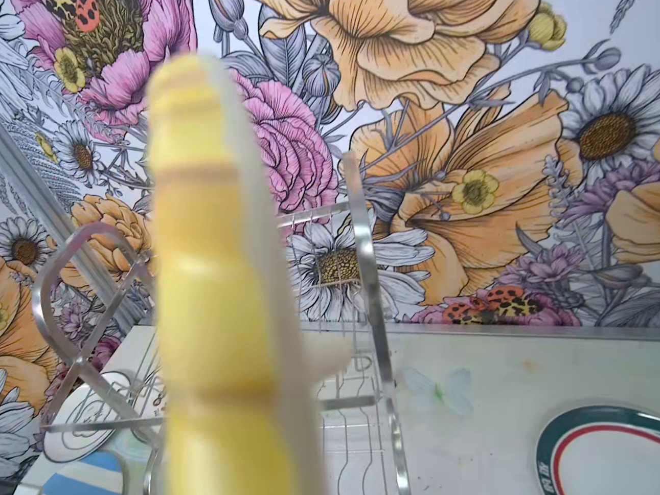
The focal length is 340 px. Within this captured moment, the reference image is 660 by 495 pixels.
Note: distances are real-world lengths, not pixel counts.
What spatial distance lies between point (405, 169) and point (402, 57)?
14.0cm

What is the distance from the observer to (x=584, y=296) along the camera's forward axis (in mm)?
627

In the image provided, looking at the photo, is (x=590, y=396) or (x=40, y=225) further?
(x=40, y=225)

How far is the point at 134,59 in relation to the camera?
52.1 cm

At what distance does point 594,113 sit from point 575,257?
0.21 metres

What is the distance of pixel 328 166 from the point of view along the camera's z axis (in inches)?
22.24

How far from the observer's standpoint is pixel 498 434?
51.2 cm

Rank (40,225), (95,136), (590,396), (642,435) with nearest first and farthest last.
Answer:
(642,435), (590,396), (95,136), (40,225)

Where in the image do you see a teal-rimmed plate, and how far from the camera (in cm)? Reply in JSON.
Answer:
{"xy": [644, 488], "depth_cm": 44.3}

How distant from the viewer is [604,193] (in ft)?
1.73

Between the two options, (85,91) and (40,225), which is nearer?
(85,91)

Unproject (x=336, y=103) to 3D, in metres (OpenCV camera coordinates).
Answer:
(0.002, -0.187, 0.510)

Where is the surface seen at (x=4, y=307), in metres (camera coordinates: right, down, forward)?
(-0.656, 0.111, 0.589)

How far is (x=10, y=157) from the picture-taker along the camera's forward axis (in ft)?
2.02

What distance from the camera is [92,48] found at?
20.57 inches

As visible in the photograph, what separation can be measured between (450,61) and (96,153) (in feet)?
2.05

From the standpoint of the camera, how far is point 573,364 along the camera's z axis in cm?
58.2

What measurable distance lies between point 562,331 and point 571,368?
7.3cm
